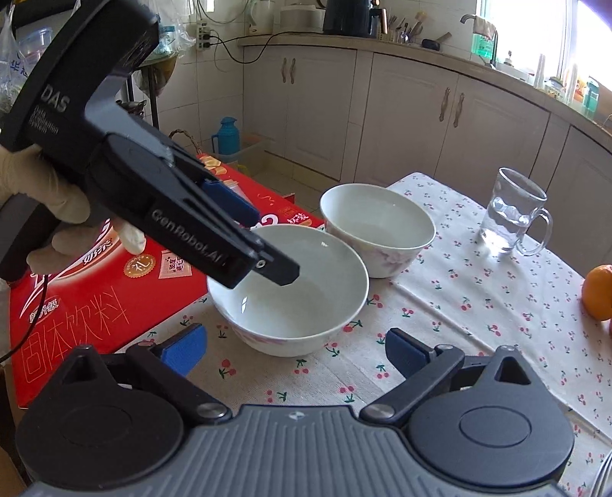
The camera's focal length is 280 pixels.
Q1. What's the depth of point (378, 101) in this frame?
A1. The distance from the camera to point (378, 101) is 101.9 cm.

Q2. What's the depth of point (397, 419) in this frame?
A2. The distance from the camera to point (397, 419) is 5.2 cm.

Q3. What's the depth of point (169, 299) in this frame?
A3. The distance from the camera to point (169, 299) is 25.6 cm.

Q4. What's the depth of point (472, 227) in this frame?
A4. The distance from the camera to point (472, 227) is 35.2 cm.

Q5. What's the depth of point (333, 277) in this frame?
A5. The distance from the camera to point (333, 277) is 21.6 cm.

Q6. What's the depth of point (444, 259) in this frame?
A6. The distance from the camera to point (444, 259) is 29.3 cm.

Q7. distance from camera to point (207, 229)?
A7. By my estimate, point (207, 229) is 10.6 cm from the camera.

